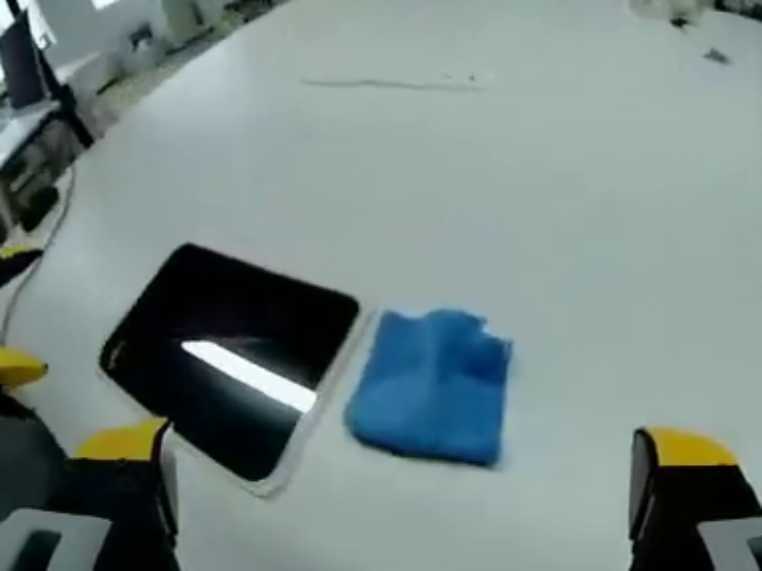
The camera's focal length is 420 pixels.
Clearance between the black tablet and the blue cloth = 2.7 cm
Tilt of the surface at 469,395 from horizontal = 20°
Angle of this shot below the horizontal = 52°
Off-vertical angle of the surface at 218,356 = 90°
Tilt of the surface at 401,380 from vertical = 70°
